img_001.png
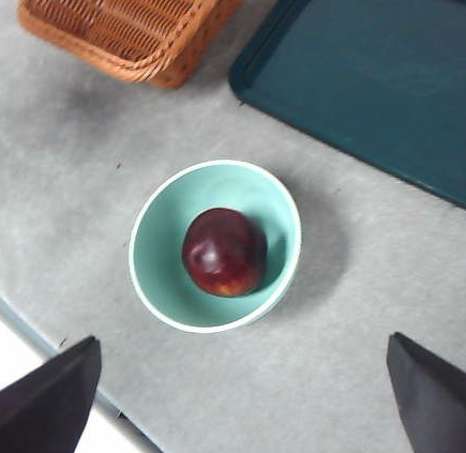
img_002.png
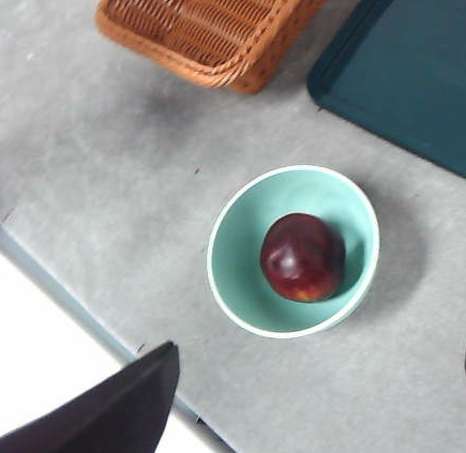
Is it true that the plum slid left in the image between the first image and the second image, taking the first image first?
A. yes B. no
B

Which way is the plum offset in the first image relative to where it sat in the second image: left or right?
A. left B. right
A

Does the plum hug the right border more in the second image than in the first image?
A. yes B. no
A

